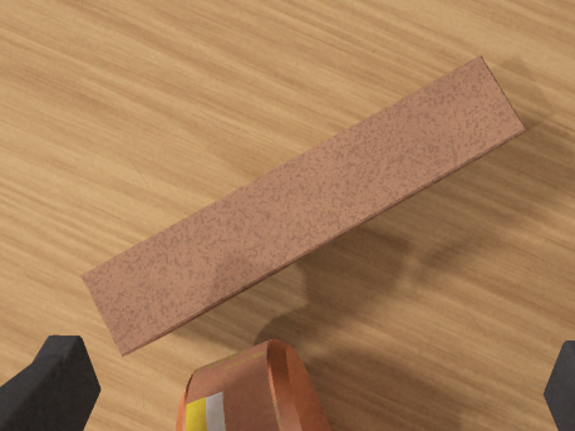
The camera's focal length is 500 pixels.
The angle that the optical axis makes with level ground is 84 degrees.
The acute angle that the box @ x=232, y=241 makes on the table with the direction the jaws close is 30 degrees.
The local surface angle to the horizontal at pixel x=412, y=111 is 0 degrees.
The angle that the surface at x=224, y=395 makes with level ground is 57 degrees.
